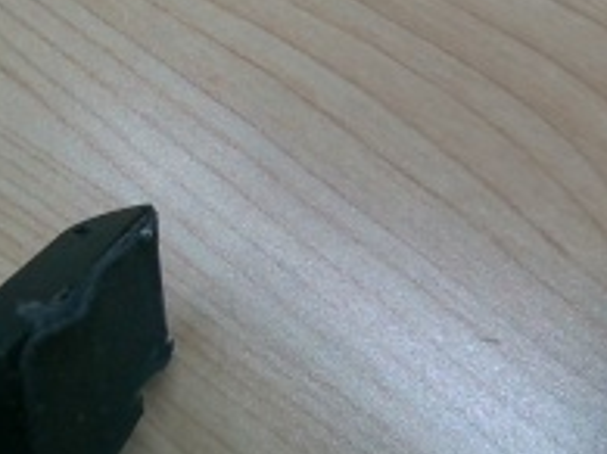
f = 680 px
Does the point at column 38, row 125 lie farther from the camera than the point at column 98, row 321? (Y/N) Y
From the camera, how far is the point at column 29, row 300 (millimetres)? About 70mm
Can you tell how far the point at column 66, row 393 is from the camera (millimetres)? About 70mm
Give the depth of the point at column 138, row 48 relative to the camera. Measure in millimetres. About 133mm
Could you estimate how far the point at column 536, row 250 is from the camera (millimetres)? About 107mm
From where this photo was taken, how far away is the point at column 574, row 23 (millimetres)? About 127mm
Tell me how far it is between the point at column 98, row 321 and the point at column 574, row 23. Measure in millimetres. About 104mm
